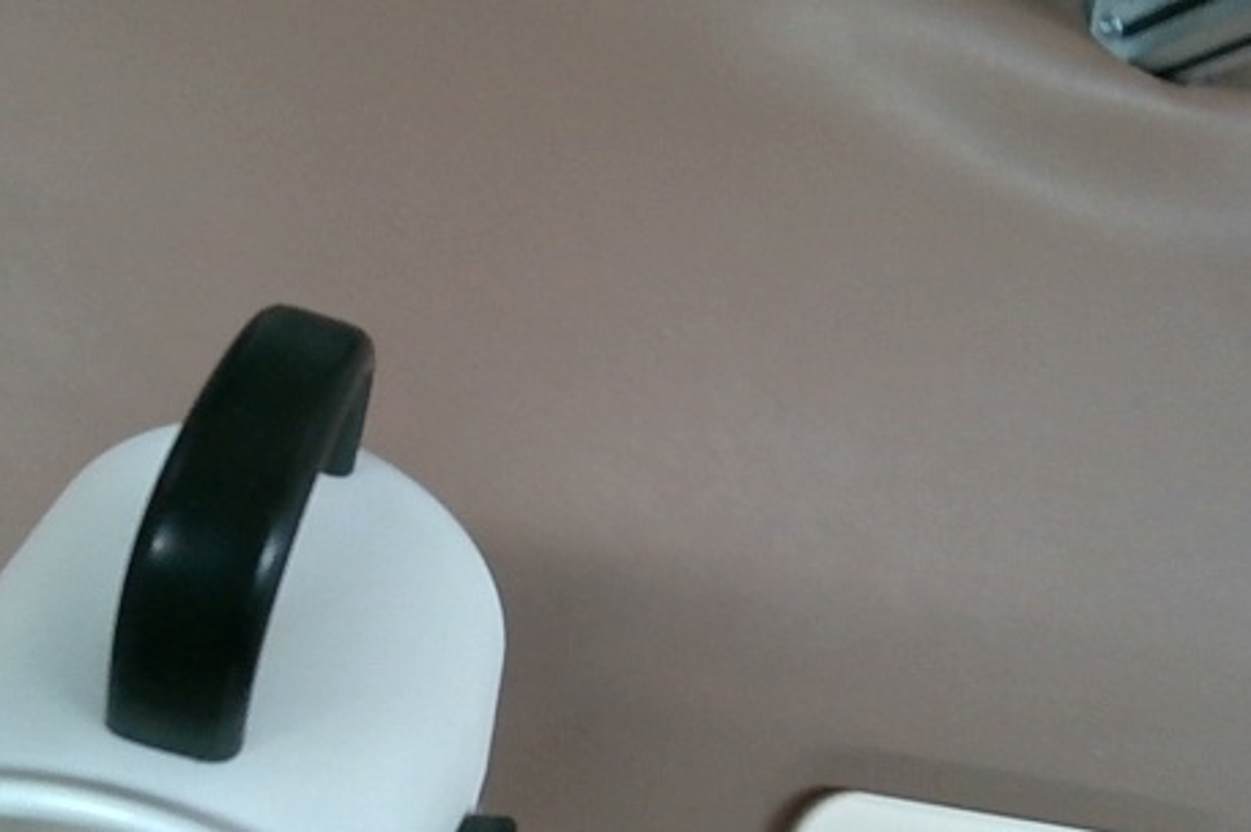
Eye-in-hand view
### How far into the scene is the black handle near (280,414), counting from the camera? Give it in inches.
4.9 inches

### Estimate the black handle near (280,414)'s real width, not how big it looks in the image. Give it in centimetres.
1.6 centimetres

